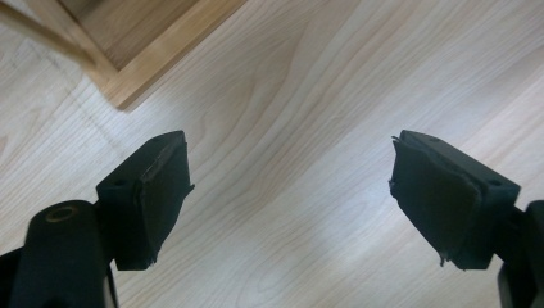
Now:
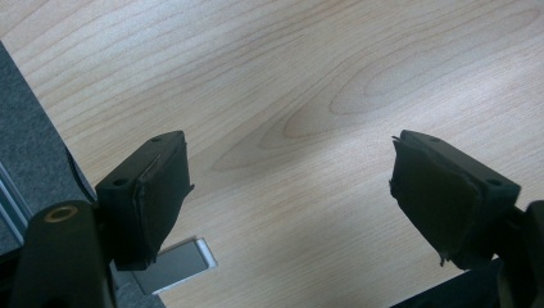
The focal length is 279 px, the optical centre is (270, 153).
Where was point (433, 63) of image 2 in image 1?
[302, 256]
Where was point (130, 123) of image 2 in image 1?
out of view
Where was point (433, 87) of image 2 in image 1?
[308, 273]
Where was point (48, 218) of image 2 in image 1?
on the gripper
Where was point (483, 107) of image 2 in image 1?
[350, 277]
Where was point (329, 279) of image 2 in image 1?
out of view
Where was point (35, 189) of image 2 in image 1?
out of view
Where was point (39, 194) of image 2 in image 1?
out of view
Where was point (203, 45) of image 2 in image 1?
[137, 284]
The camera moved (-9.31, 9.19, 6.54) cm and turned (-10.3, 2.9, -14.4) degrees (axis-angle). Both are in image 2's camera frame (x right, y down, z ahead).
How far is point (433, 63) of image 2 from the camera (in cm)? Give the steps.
Same point in image 1: (302, 256)
Lens distortion: small
Without the rotation = (302, 256) rotated by (10.3, -2.9, 14.4) degrees = (268, 205)
Disparity in x = 268 - 433 = -165 px
Pixels from centre = 268 - 270 = -2 px
Depth = (focal length × move right - pixels from centre × move ahead) / disparity = (279 × (-9.31) - (-2) × 6.54) / (-165) = (-2597.49 - (-13.08)) / (-165) = -2584.41 / (-165) = 15.7 cm
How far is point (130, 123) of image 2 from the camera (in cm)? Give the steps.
Same point in image 1: out of view, so can't triangulate
Estimated depth ≈ 15.9 cm
